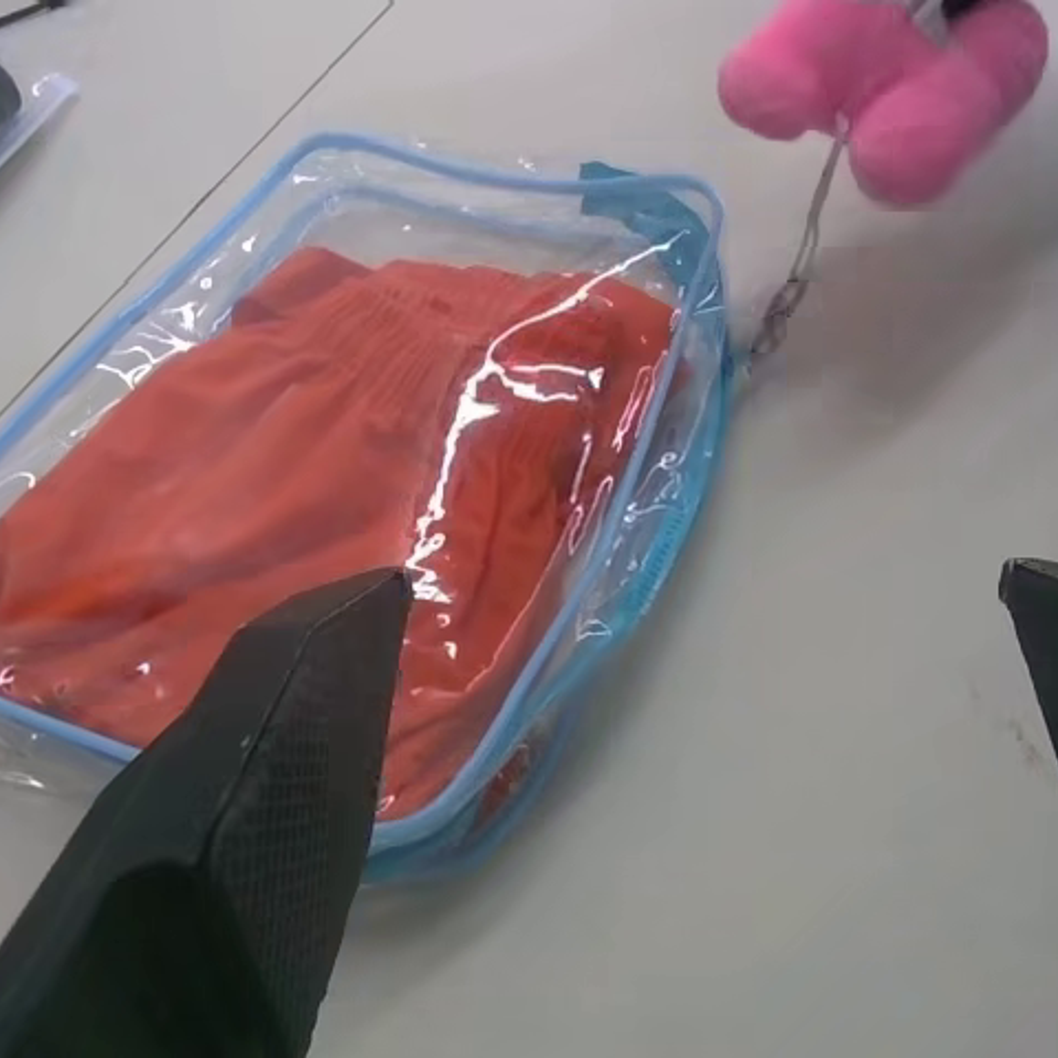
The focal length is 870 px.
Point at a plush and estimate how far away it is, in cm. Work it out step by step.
Position in the image: (843, 76)
Edges: (721, 103), (1026, 103)
Apparent span = 1026 − 721 = 305 px
Real span ≈ 8.0 cm
Depth = focal length × real span / apparent span = 870 × 8.0 / 305 = 22.8 cm
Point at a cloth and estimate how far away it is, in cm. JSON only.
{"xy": [430, 419], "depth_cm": 26.4}
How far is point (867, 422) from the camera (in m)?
0.282
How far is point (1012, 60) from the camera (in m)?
0.222
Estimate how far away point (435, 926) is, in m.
0.210
